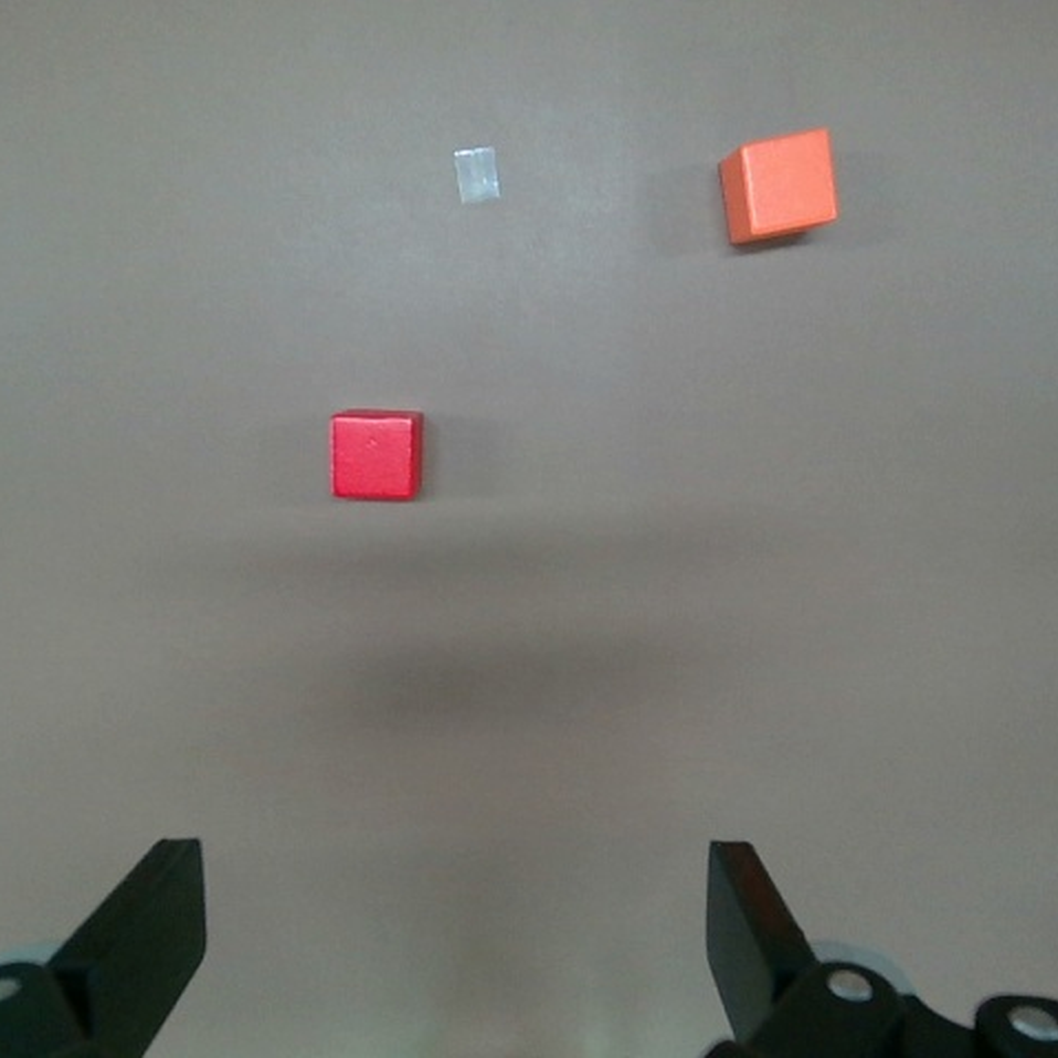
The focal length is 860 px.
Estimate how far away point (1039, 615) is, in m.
0.578
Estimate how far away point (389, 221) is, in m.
0.523
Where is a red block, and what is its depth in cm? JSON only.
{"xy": [376, 445], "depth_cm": 50.1}
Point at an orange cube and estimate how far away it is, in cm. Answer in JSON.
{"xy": [778, 180], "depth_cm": 47.5}
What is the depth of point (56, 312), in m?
0.533
